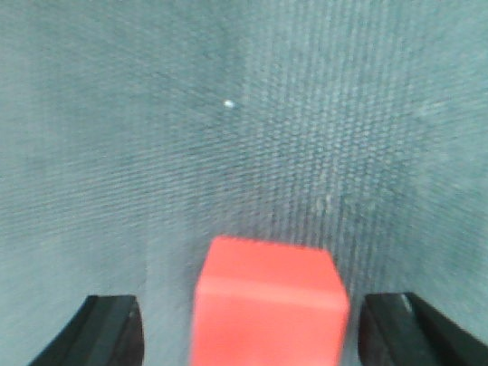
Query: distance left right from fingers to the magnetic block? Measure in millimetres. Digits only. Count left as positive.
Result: -5
